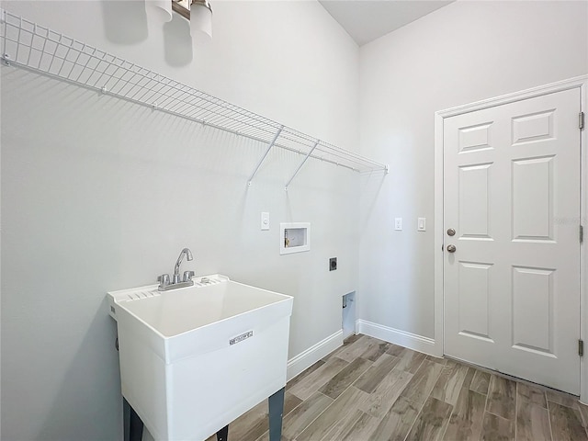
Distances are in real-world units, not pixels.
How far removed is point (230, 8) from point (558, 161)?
2.29 meters

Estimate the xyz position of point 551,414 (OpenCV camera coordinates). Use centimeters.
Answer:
(151, 114, 150)

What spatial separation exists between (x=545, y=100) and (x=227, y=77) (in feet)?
6.92

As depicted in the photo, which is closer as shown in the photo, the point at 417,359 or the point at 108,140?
the point at 108,140

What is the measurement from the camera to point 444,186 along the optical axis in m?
2.13

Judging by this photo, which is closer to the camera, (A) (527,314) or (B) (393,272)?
(A) (527,314)

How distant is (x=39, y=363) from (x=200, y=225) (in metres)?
0.78

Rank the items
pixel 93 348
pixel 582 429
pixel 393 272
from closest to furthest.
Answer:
pixel 93 348, pixel 582 429, pixel 393 272

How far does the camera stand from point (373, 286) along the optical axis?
8.32ft

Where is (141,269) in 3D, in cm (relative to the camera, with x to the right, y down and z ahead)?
(-68, 22, 115)

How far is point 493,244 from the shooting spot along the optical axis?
1930 mm

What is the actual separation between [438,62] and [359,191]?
1.27 meters

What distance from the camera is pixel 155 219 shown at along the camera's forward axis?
119 cm

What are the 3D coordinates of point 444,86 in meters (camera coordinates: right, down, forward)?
(1.26, -1.12, 2.15)

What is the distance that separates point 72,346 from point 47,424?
0.87ft

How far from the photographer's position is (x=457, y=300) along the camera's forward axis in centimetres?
209

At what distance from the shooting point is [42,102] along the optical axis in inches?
35.7

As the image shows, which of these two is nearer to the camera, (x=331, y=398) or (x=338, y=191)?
(x=331, y=398)

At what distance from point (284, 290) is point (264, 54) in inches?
63.5

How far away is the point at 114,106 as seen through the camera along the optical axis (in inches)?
41.8

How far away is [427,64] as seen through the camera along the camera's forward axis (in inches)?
88.0

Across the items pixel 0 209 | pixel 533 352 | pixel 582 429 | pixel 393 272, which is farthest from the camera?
pixel 393 272

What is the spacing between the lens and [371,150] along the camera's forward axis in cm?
256
